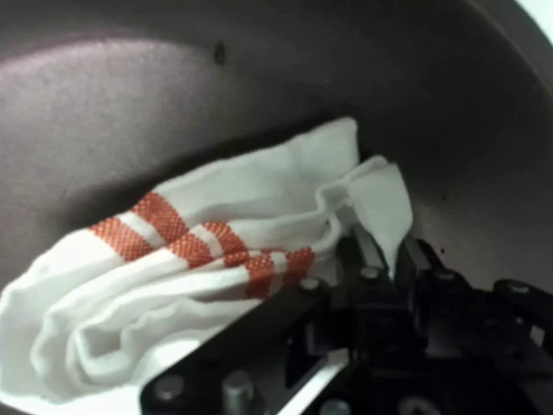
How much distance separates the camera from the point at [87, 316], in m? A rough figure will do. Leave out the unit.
0.16
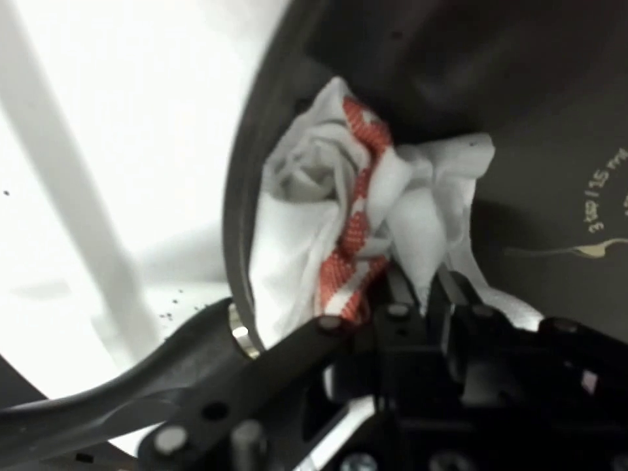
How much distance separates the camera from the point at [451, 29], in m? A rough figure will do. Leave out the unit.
0.15
